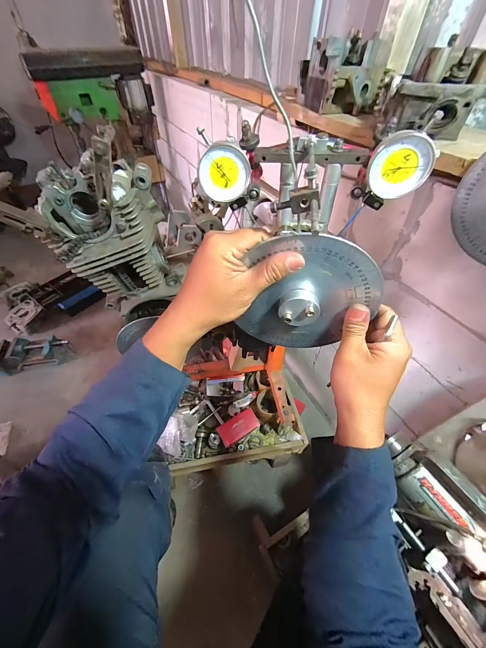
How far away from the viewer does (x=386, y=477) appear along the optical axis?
254 millimetres

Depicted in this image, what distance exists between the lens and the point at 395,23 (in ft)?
1.571

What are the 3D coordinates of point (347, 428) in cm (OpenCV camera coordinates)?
(10.8, 10.9, 26.6)

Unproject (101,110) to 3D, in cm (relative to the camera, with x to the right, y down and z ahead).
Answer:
(-85.3, -129.1, 154.3)

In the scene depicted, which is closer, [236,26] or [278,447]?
[278,447]

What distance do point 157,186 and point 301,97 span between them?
211.3 centimetres

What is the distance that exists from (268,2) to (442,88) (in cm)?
84.5

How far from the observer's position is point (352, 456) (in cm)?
25.9

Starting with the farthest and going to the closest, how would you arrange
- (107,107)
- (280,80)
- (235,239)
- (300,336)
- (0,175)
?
(107,107)
(280,80)
(0,175)
(300,336)
(235,239)

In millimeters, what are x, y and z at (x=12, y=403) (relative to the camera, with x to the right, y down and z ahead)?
(-1175, 407, 1303)

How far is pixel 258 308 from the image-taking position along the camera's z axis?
11.57 inches

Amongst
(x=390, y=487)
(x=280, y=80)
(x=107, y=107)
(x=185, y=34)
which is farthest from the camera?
(x=107, y=107)

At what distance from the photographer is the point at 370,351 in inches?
10.42

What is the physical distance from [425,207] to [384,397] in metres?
0.424

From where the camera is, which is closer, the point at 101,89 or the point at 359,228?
the point at 359,228

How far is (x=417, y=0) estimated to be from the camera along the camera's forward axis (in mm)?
455

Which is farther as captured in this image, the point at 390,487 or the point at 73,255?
the point at 73,255

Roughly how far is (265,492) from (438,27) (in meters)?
1.343

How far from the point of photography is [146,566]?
35.7 centimetres

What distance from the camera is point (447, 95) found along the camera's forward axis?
1.147 ft

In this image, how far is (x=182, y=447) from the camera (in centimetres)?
80.1

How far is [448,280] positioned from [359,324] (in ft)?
1.219

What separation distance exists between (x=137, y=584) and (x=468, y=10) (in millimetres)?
1029
